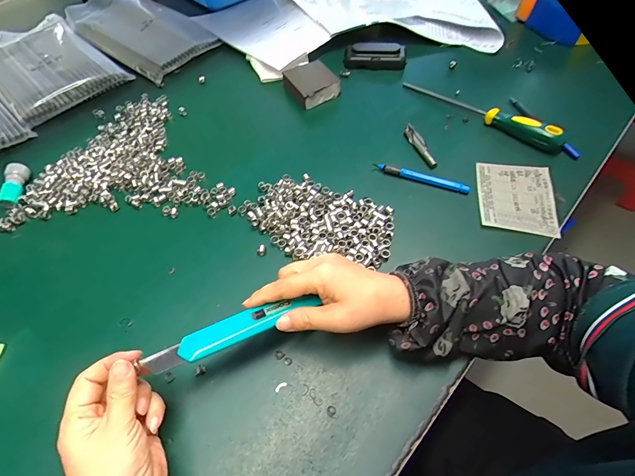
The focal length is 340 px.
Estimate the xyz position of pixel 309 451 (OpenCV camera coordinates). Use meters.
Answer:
(-0.007, 0.182, 0.286)

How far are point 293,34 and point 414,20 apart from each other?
0.254 m

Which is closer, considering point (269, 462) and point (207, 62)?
point (269, 462)

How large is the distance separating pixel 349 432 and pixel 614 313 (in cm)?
23.1

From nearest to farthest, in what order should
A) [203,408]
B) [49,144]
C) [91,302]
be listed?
1. [203,408]
2. [91,302]
3. [49,144]

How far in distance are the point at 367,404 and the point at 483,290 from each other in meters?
0.145

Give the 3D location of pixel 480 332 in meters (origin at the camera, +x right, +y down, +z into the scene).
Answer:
(0.145, 0.084, 0.298)

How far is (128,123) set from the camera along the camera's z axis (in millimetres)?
527

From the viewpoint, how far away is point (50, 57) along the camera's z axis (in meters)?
0.615

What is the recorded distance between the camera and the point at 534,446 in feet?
1.425

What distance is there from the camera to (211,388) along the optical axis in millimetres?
316

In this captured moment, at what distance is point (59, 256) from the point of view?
0.399m

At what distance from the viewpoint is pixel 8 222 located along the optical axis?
1.399 ft

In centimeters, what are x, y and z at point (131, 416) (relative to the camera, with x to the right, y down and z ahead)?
(-13.6, 13.0, 24.5)

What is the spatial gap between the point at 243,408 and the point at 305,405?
0.057 meters

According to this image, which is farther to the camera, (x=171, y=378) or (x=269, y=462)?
(x=171, y=378)

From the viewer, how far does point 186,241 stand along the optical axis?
41.1cm

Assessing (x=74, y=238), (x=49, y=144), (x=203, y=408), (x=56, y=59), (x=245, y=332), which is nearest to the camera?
(x=245, y=332)

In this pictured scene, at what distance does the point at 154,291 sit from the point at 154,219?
99 mm

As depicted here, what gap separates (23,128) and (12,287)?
29.5cm

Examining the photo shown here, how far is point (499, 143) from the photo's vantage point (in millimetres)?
501

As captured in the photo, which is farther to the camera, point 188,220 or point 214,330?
point 188,220

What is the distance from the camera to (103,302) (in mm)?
375
